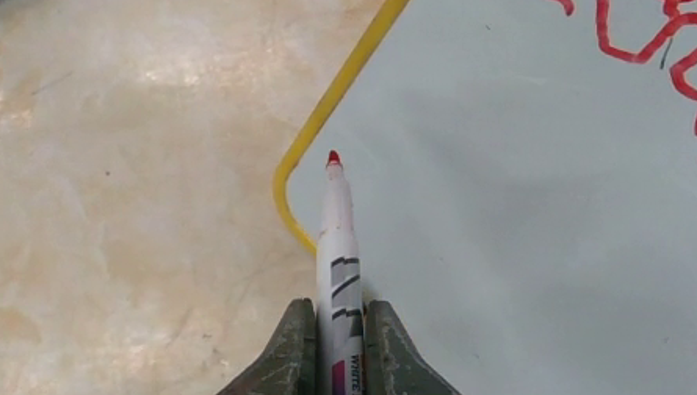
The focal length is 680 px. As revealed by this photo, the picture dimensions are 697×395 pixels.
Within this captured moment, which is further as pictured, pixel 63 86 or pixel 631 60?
pixel 63 86

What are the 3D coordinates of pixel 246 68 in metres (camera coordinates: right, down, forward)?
(-0.046, -0.058, 0.310)

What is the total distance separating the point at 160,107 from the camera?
0.305 m

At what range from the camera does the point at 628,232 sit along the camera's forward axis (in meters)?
0.188

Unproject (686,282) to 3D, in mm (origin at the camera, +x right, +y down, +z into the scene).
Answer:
(94, 24, 185)

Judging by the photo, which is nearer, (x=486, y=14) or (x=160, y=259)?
(x=486, y=14)

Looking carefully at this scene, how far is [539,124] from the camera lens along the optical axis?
0.626ft

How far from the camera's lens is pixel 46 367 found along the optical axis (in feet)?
0.919

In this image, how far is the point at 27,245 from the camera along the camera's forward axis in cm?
29.1

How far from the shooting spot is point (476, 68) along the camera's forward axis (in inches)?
7.65

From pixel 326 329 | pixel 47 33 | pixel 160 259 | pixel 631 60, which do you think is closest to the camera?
pixel 326 329

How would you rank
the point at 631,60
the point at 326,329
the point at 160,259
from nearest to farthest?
the point at 326,329 < the point at 631,60 < the point at 160,259

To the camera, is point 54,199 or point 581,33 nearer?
point 581,33

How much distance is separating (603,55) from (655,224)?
0.049m

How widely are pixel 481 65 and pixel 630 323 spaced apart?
0.088 m

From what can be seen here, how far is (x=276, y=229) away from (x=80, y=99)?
0.105 metres

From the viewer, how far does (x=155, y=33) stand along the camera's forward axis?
31.2cm

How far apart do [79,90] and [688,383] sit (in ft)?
0.876

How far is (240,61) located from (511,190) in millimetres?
156

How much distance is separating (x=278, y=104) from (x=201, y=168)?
0.044m

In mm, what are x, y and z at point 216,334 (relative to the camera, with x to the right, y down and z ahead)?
(-55, 58, 284)

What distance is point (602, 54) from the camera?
0.175 meters

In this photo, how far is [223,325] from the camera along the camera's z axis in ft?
0.935
